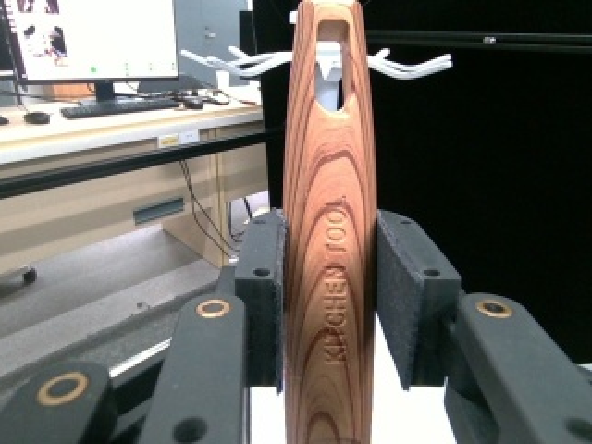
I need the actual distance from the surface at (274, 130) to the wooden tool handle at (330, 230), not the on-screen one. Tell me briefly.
Just about 1.32m.
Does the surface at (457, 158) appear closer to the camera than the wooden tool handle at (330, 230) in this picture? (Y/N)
N
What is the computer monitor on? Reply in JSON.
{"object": "computer monitor", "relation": "on", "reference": "desk"}
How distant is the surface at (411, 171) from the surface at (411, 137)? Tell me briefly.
The distance is about 0.10m.
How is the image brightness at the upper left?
Very bright, partly washed out
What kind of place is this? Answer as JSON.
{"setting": "office or lab"}
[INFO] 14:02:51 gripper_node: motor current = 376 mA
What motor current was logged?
The logged motor current was 376 mA.
